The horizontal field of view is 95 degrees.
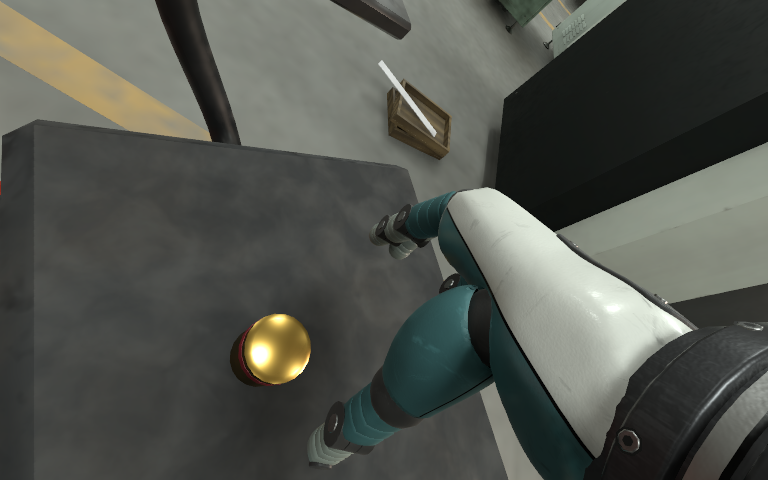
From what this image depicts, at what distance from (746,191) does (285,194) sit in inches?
36.99

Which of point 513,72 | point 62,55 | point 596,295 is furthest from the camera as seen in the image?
point 513,72

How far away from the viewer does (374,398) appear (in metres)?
0.12

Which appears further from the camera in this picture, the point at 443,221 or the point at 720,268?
the point at 720,268

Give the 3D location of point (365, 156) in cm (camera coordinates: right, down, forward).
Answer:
(-6.3, -28.3, 119.3)

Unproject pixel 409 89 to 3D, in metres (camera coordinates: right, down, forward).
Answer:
(0.101, -0.598, 1.399)

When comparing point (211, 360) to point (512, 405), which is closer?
point (512, 405)

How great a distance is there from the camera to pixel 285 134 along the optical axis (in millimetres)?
1027

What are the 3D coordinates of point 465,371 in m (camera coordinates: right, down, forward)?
(0.022, 0.036, 0.096)

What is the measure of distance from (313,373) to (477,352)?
0.28 meters

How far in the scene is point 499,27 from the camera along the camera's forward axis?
2570mm

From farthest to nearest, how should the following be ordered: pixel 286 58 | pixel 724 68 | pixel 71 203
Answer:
1. pixel 286 58
2. pixel 724 68
3. pixel 71 203

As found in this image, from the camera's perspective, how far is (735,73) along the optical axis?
814 mm

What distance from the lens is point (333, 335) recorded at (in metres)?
0.36

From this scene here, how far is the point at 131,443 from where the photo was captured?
244 mm

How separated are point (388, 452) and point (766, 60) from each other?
111.2 centimetres

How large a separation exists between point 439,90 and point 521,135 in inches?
18.60

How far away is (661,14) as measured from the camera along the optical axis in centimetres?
114.8

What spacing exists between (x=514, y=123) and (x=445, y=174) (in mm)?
423

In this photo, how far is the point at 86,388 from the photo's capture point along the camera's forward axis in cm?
24.1

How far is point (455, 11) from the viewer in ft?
7.16

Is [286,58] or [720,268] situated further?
[286,58]

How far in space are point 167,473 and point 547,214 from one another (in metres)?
1.12
